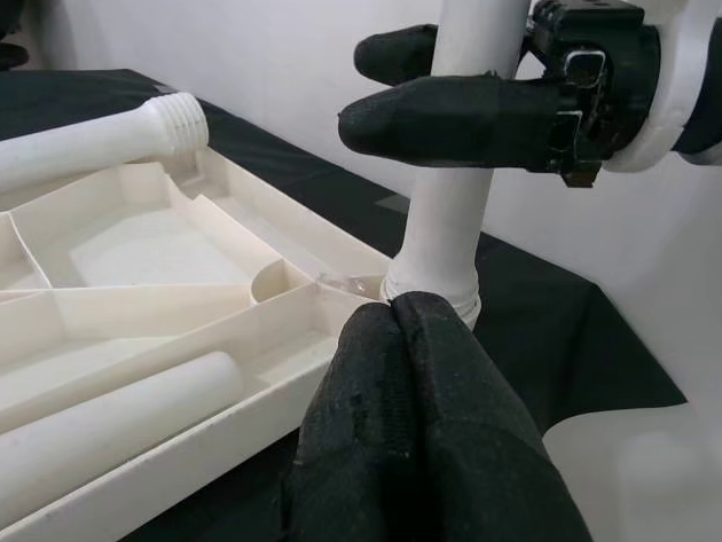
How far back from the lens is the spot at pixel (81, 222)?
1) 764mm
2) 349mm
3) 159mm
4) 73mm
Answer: 2) 349mm
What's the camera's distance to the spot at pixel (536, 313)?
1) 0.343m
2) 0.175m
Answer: 1) 0.343m
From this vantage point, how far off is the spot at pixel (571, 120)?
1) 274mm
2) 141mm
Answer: 2) 141mm
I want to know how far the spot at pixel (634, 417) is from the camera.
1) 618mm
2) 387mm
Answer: 2) 387mm
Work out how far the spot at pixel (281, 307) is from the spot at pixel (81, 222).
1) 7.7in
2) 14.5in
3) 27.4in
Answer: 1) 7.7in
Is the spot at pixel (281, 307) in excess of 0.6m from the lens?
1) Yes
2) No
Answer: 2) No
